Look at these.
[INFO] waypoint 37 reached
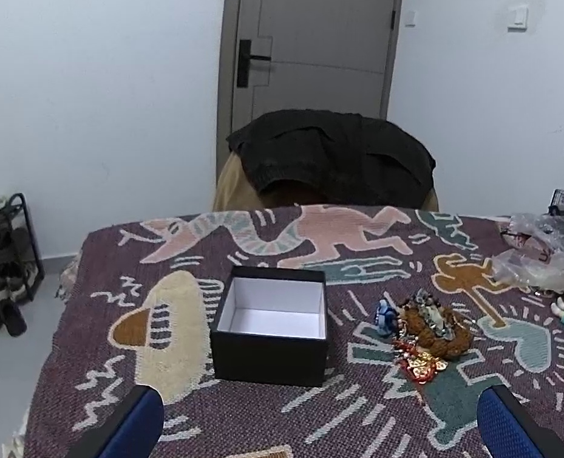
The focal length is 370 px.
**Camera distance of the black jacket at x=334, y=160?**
Looking through the camera, the black jacket at x=334, y=160 is about 84.4 centimeters away.

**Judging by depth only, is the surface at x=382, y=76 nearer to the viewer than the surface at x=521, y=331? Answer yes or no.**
No.

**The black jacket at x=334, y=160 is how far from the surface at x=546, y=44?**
The distance from the surface at x=546, y=44 to the black jacket at x=334, y=160 is 85.0 centimeters.

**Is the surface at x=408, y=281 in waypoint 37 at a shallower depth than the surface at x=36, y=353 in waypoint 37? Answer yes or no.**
Yes.

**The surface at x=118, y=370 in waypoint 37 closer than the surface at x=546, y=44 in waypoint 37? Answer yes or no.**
Yes.

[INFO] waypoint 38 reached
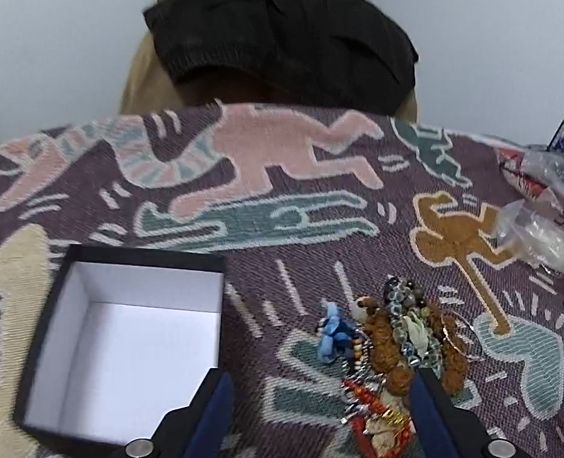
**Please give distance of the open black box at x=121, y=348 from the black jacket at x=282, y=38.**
The 3D distance between the open black box at x=121, y=348 and the black jacket at x=282, y=38 comes to 53.9 centimeters.

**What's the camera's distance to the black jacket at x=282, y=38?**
The range from the camera to the black jacket at x=282, y=38 is 57.2 centimeters.

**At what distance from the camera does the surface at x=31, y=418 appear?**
The estimated depth of the surface at x=31, y=418 from the camera is 13.9 centimeters.

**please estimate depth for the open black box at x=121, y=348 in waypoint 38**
The open black box at x=121, y=348 in waypoint 38 sits 22.1 centimeters from the camera.

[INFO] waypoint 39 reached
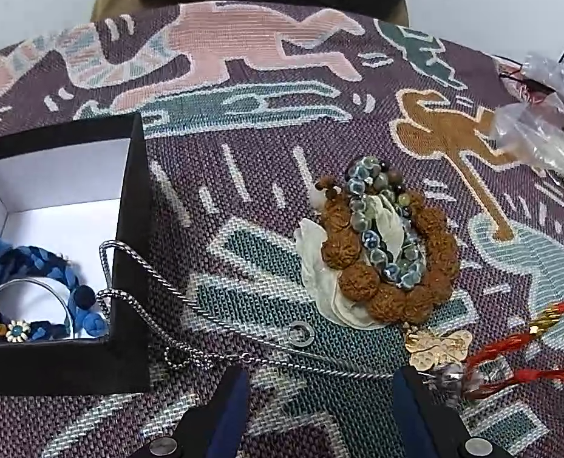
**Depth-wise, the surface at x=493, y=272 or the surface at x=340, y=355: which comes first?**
Between the surface at x=493, y=272 and the surface at x=340, y=355, the one that comes first in depth is the surface at x=340, y=355.

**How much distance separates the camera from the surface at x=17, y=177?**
Along the camera's viewing axis, the surface at x=17, y=177 is 17.2 centimeters out.

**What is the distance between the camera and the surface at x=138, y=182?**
Measured from the camera, the surface at x=138, y=182 is 16.3 centimeters away.

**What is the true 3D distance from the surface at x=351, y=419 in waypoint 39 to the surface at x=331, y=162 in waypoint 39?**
The estimated distance from the surface at x=331, y=162 in waypoint 39 to the surface at x=351, y=419 in waypoint 39 is 16.8 centimeters.

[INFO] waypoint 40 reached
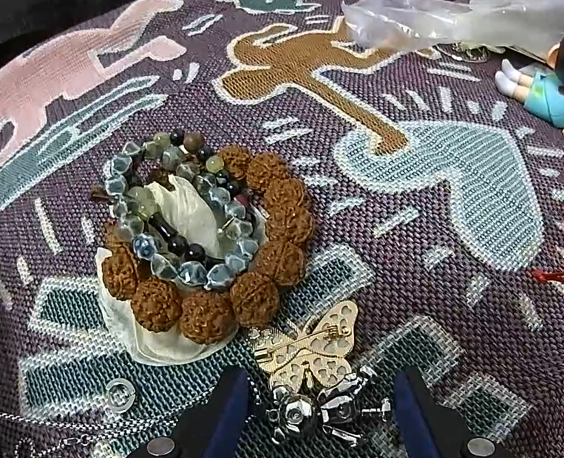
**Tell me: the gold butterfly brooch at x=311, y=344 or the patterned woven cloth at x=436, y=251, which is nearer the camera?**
Comparing how far the gold butterfly brooch at x=311, y=344 and the patterned woven cloth at x=436, y=251 are from the camera, the nearer is the gold butterfly brooch.

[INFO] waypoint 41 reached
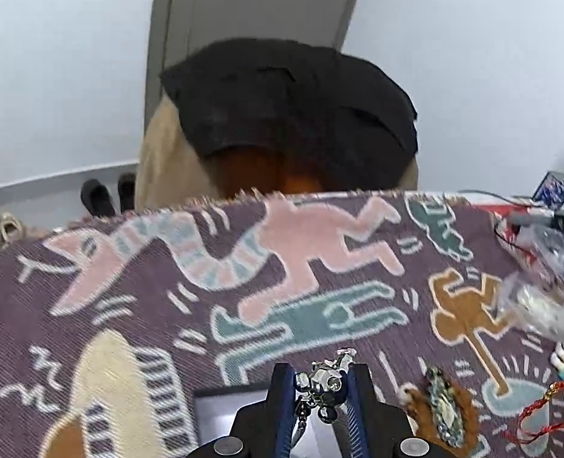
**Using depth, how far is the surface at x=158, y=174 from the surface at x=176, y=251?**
A string stretched from the surface at x=158, y=174 to the surface at x=176, y=251 would measure 21.8 centimeters.

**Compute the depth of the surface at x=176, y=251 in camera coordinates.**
From where the picture was taken, the surface at x=176, y=251 is about 41.8 centimeters away.

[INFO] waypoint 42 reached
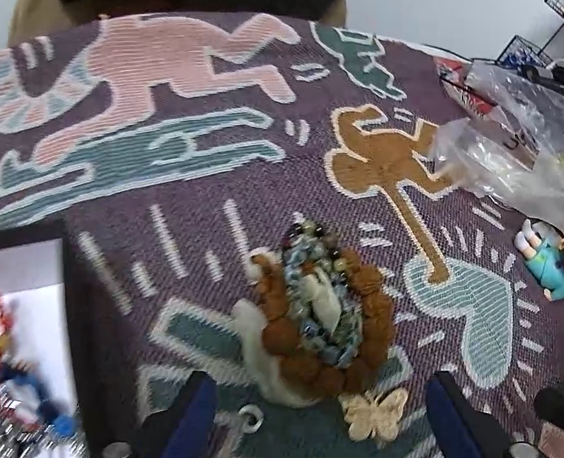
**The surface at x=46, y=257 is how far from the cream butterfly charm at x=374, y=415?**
Between the cream butterfly charm at x=374, y=415 and the surface at x=46, y=257, the distance is 19.3 centimeters.

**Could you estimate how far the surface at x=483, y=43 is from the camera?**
The depth of the surface at x=483, y=43 is 76.2 centimeters.

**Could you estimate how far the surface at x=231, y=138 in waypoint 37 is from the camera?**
The camera is separated from the surface at x=231, y=138 in waypoint 37 by 85.8 centimeters.

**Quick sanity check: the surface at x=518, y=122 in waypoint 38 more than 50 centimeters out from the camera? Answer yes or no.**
Yes.

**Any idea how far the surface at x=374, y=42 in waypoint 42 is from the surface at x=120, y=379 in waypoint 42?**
The actual distance between the surface at x=374, y=42 in waypoint 42 and the surface at x=120, y=379 in waypoint 42 is close to 44.6 centimeters.

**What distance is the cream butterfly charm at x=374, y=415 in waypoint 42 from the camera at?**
From where the picture was taken, the cream butterfly charm at x=374, y=415 in waypoint 42 is about 18.5 centimeters away.

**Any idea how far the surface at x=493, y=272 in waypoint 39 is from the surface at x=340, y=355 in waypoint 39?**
The vector from the surface at x=493, y=272 in waypoint 39 to the surface at x=340, y=355 in waypoint 39 has a length of 12.4 centimeters.

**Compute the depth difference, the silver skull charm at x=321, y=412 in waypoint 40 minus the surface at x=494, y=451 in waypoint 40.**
The additional distance from the camera to the silver skull charm at x=321, y=412 in waypoint 40, beyond the surface at x=494, y=451 in waypoint 40, is 4.7 centimeters.

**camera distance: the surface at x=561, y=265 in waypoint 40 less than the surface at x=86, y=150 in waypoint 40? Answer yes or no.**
Yes.

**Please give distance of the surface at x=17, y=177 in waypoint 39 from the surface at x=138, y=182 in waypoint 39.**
A string stretched from the surface at x=17, y=177 in waypoint 39 to the surface at x=138, y=182 in waypoint 39 would measure 8.5 centimeters.

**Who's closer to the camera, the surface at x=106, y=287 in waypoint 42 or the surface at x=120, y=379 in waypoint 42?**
Of the surface at x=106, y=287 in waypoint 42 and the surface at x=120, y=379 in waypoint 42, the lower depth value goes to the surface at x=120, y=379 in waypoint 42.

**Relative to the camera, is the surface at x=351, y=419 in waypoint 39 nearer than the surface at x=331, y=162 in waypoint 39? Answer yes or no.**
Yes.

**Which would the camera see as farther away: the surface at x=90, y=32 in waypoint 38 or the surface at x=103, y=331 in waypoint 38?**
Measured from the camera, the farther of the surface at x=90, y=32 in waypoint 38 and the surface at x=103, y=331 in waypoint 38 is the surface at x=90, y=32 in waypoint 38.

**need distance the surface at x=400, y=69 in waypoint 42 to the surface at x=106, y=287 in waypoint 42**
As the crow flies, the surface at x=400, y=69 in waypoint 42 to the surface at x=106, y=287 in waypoint 42 is 40.9 centimeters.

